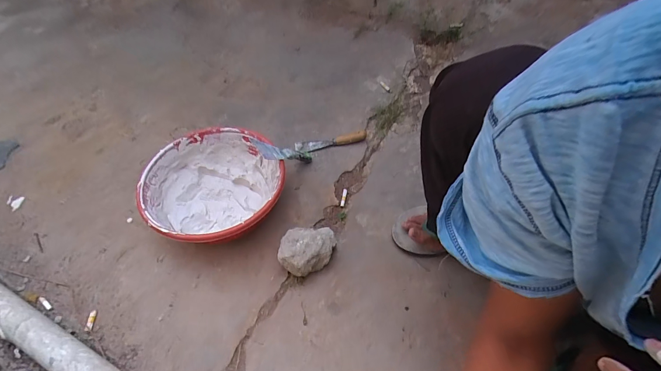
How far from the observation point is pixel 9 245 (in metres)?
0.64

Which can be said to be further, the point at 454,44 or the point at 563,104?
the point at 454,44

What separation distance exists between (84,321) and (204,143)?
37.9 cm

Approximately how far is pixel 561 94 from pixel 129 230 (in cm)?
72.1

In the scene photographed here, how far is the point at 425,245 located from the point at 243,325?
34.9 centimetres

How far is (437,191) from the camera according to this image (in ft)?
1.50

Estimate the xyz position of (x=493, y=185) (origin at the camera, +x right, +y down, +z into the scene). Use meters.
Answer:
(0.120, 0.000, 0.241)

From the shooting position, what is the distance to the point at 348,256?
0.63m

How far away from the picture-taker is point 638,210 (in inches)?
7.59

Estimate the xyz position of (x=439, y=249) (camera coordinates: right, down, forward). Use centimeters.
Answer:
(20.2, 11.9, 61.0)

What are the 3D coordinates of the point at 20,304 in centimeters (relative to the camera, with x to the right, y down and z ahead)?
(-50.1, 19.3, 53.2)

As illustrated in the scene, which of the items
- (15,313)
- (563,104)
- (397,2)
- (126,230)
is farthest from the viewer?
(397,2)

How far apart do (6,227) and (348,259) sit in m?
0.70

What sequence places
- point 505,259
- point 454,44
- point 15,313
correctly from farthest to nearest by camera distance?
1. point 454,44
2. point 15,313
3. point 505,259

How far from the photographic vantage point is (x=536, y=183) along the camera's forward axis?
0.21m

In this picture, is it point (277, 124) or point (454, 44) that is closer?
point (277, 124)

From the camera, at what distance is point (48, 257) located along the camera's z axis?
628mm

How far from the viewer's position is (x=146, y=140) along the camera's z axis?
2.706ft

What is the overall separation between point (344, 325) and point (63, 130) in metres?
0.85

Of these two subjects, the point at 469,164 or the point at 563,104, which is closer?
the point at 563,104

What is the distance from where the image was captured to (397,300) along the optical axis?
0.58 metres

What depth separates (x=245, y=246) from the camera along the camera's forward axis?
0.63m

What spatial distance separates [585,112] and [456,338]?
0.46m
